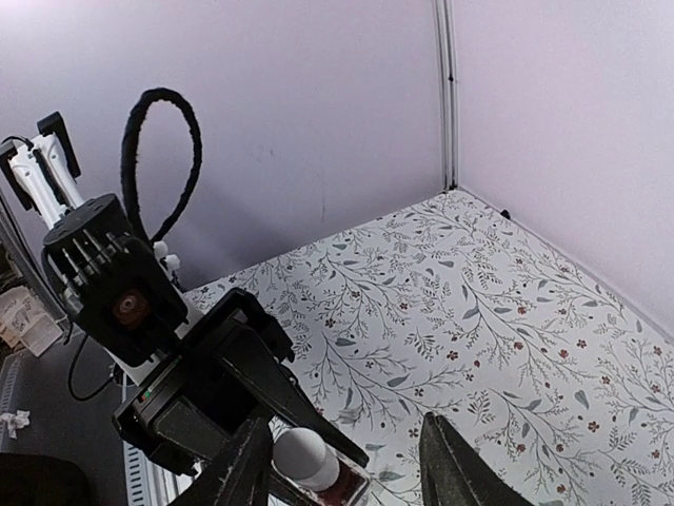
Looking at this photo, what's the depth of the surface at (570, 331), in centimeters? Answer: 47.9 cm
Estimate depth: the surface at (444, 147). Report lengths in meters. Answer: 0.864 m
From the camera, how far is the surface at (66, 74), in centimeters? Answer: 45.3 cm
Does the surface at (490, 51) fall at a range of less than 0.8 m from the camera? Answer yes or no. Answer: yes
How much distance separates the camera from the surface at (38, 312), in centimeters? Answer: 61.2 cm
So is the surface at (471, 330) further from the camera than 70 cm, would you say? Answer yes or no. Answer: no
